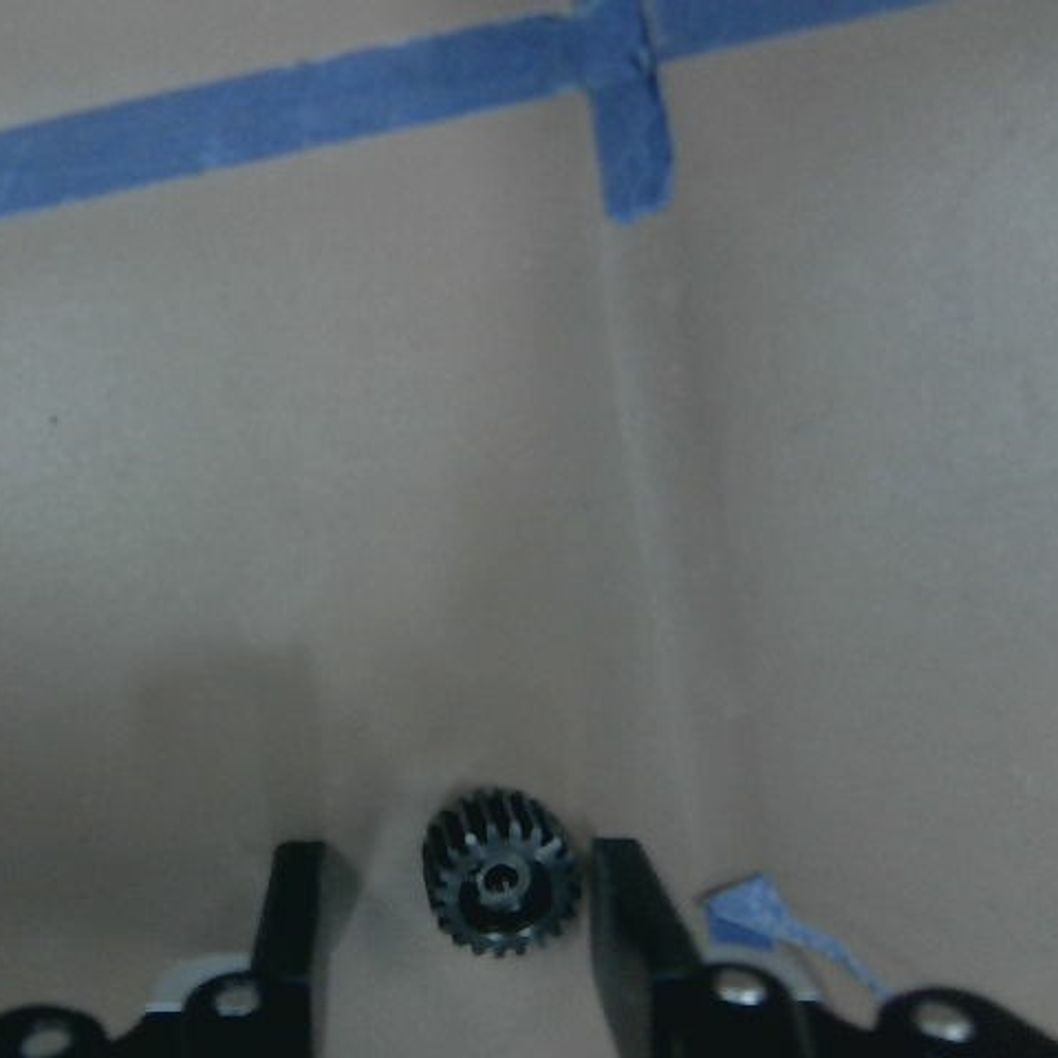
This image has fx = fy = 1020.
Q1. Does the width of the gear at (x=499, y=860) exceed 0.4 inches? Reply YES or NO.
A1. YES.

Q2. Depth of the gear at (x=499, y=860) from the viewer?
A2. ~14.6 centimetres.

